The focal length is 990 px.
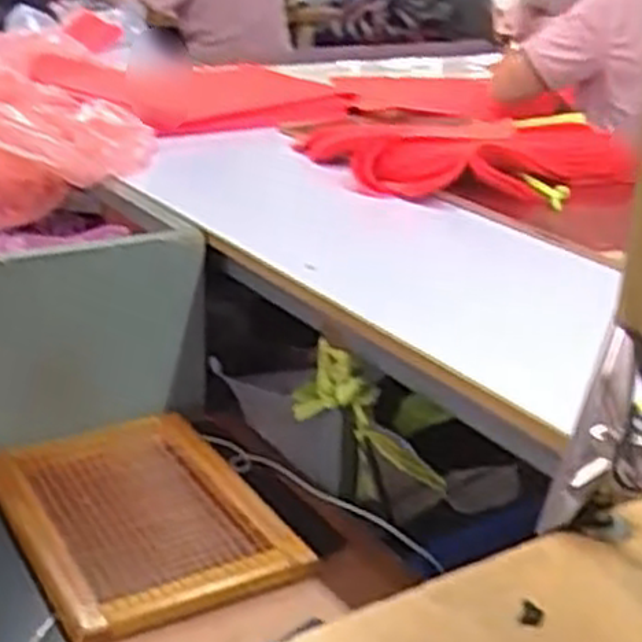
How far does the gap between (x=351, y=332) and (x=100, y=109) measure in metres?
0.70

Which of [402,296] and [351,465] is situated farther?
[402,296]

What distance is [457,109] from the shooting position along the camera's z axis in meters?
1.69

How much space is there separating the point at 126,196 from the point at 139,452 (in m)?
0.36

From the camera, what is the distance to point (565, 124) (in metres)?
1.43

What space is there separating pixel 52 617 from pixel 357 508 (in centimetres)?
33.8

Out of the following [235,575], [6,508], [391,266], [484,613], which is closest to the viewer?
[484,613]

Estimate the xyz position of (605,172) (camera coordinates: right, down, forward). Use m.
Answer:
(0.398, -0.208, 1.389)

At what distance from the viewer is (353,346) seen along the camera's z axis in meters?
0.97

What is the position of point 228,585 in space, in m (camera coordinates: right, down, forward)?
(-0.084, 0.240, 0.895)

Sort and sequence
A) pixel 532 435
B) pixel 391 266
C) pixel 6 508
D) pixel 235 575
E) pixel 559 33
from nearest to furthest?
1. pixel 532 435
2. pixel 235 575
3. pixel 6 508
4. pixel 391 266
5. pixel 559 33

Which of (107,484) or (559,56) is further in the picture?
(559,56)

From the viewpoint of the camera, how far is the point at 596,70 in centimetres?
173.9

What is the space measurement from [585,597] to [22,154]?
0.95m

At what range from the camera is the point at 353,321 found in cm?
94.3

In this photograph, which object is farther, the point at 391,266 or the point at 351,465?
the point at 391,266

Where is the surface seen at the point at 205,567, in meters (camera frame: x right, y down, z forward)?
(-0.106, 0.226, 0.900)

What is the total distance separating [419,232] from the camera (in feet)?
4.65

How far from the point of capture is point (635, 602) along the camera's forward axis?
1.832 feet

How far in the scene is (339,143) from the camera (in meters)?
1.45

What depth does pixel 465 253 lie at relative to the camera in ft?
4.38

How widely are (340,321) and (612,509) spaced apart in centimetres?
40.4

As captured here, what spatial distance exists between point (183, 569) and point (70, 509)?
164mm
